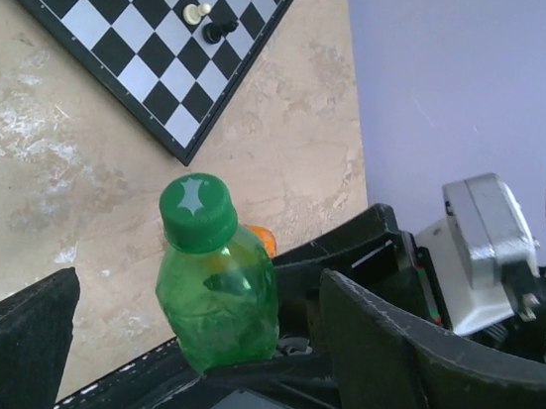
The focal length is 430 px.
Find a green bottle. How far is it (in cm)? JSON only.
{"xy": [216, 280], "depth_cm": 19.7}
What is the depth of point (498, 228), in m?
0.178
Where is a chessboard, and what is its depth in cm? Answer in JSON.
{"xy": [102, 6], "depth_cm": 40.8}
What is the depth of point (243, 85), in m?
0.562
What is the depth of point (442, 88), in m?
0.658
